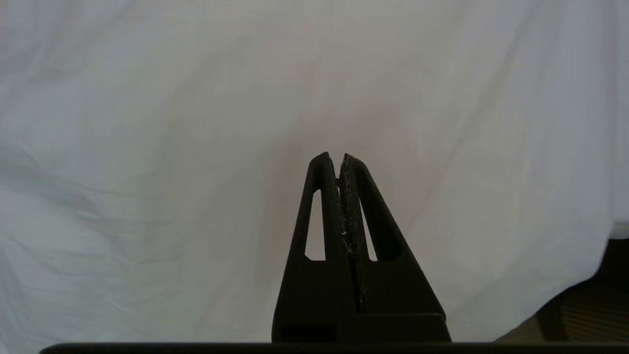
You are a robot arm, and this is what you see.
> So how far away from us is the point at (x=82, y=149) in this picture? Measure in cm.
23.0 cm
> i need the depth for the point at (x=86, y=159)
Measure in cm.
23.0 cm
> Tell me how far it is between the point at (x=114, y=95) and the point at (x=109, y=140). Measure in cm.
3.3 cm
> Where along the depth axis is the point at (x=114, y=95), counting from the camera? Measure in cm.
22.7 cm
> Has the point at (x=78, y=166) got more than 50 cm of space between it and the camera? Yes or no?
no
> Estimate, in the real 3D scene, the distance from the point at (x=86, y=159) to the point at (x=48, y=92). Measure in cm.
4.9 cm
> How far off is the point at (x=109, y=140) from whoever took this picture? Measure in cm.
22.9 cm
